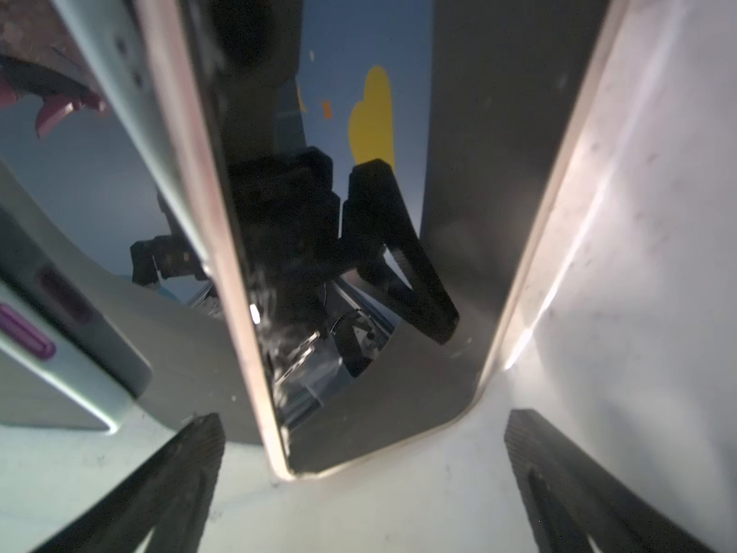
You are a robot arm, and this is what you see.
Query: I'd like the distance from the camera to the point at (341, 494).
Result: Approximately 123 millimeters.
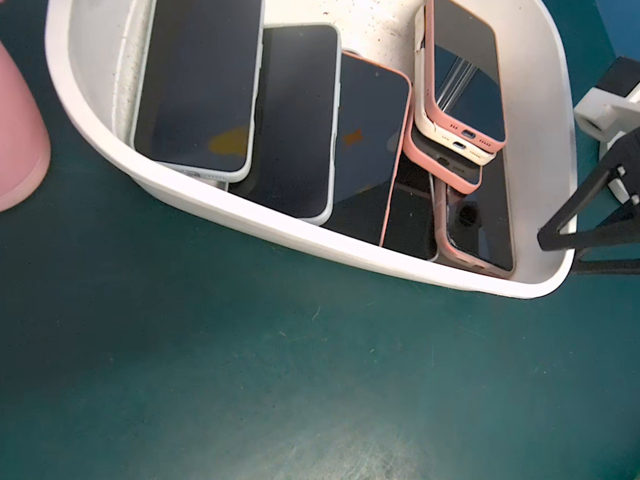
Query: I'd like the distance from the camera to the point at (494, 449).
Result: Approximately 293 millimeters.
